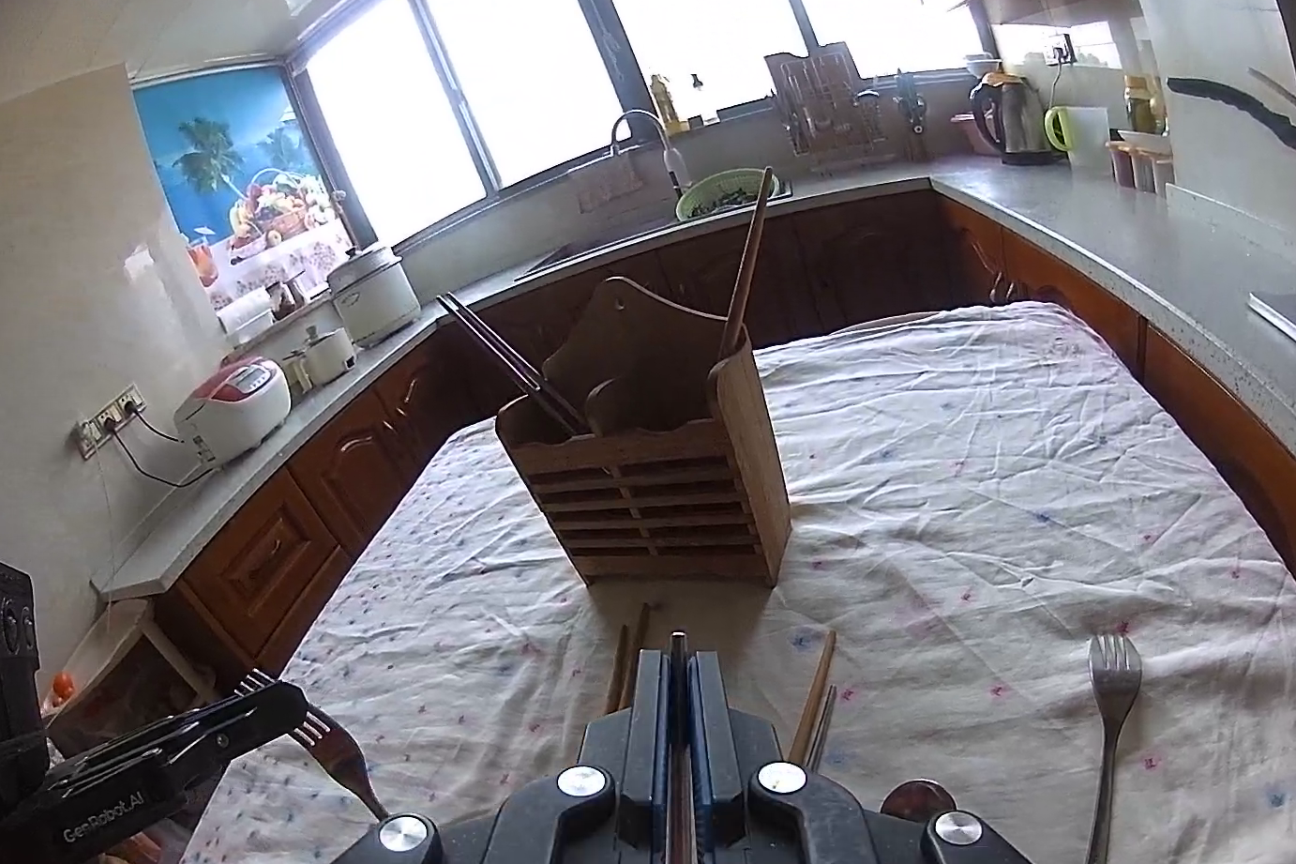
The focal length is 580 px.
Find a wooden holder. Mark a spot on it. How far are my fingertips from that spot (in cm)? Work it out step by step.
Where the fingertips would meet: pixel (675, 677), depth ≈ 12.9 cm
Wooden holder: pixel (676, 480), depth ≈ 31.5 cm
Ahead = object depth - fingertip depth = 31.5 - 12.9 = 18.6 cm
Right of the fingertips ≈ 0.2 cm
Down from the fingertips ≈ -5.7 cm
Distance = √(ahead² + right² + down²) = √(18.6² + 0.2² + (-5.7)²) = 19.5 cm
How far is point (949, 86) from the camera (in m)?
1.249
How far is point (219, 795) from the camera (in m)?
0.331
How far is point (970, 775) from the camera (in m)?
0.207
